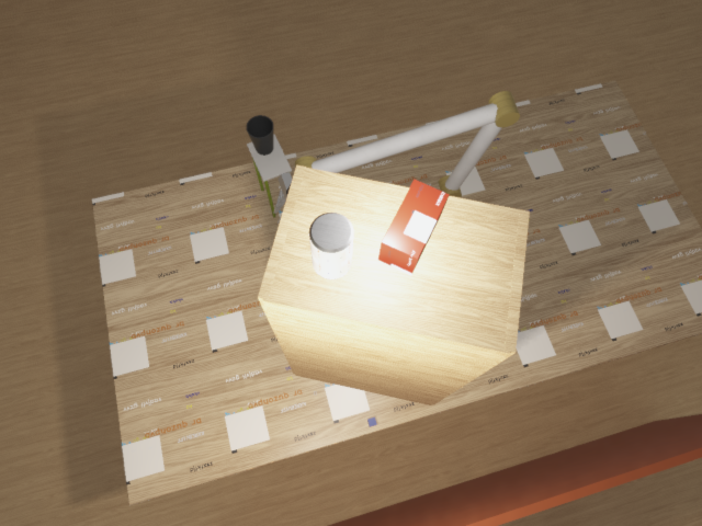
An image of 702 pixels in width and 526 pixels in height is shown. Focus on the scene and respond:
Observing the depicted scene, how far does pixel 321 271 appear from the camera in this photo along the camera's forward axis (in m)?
0.837

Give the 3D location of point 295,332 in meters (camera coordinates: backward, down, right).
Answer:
(-1.015, 0.135, -0.108)

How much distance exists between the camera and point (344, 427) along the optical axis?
1.493 m

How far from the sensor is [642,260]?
1.708m

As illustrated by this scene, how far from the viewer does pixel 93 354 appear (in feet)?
7.658

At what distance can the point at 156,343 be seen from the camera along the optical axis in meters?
1.568

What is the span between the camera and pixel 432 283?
86.8cm

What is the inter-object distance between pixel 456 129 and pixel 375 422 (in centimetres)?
82.6

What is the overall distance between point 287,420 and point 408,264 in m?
0.844

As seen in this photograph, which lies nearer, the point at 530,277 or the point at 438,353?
the point at 438,353

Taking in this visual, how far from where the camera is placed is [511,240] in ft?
2.954

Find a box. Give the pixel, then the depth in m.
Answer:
[412,227], 0.821 m

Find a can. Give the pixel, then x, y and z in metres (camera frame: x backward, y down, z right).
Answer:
[331,244], at (-0.756, -0.026, -0.028)

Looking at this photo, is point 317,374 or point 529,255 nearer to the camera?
point 317,374

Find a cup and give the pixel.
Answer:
(261,129)

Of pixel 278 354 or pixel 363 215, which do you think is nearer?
pixel 363 215

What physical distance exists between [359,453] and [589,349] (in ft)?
3.527

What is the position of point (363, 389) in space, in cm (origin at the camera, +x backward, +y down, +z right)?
(-151.2, 36.7, 3.7)

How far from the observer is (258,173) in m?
1.659

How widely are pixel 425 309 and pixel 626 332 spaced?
1.070 metres
